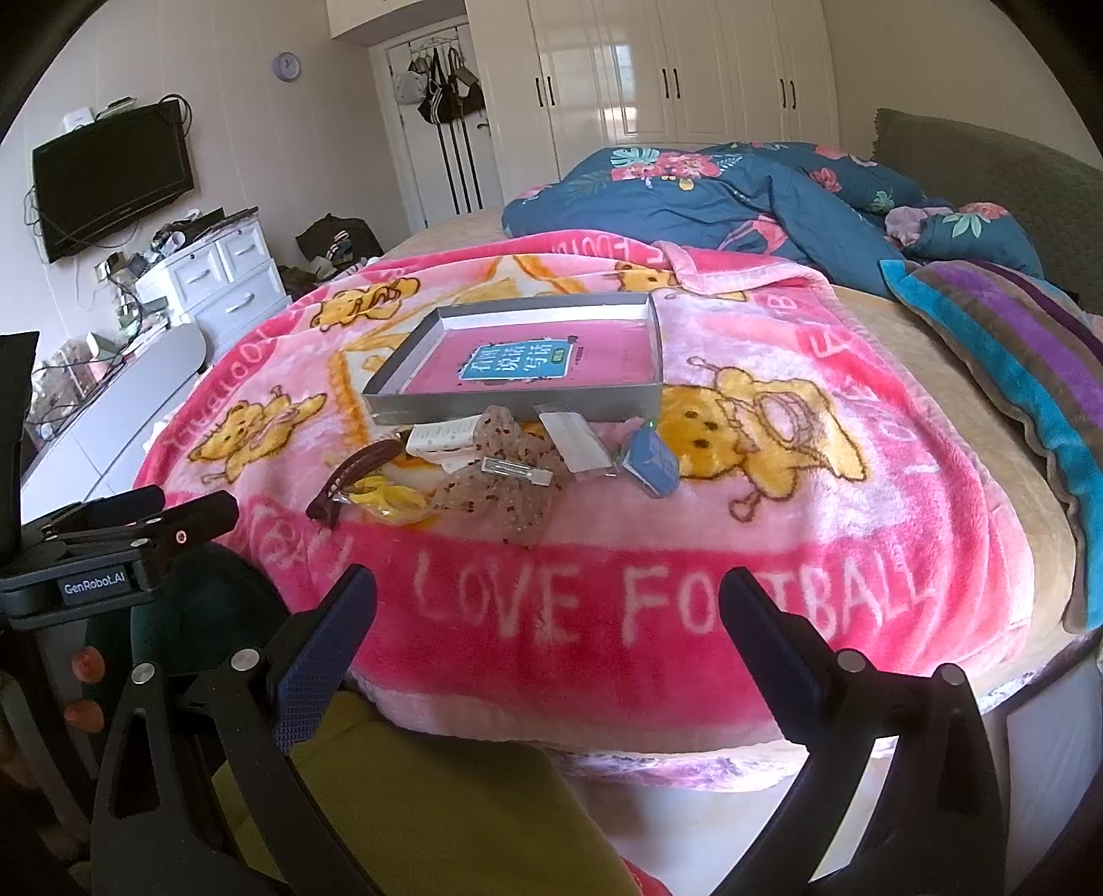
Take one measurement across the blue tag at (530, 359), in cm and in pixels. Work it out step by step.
Actual size: about 12.5 cm
Edges: (466, 363), (570, 357)
Size in the image = sqrt((570 - 466)^2 + (363 - 357)^2) = 104 px
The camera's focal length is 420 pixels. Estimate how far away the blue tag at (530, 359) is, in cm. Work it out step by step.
Distance = focal length * actual size / size in the image = 420 * 12.5 / 104 = 50.5 cm
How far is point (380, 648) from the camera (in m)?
0.25
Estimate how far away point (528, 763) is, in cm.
29.1
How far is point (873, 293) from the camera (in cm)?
54.8
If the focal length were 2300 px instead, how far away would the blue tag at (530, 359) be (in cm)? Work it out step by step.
Distance = focal length * actual size / size in the image = 2300 * 12.5 / 104 = 276.4 cm
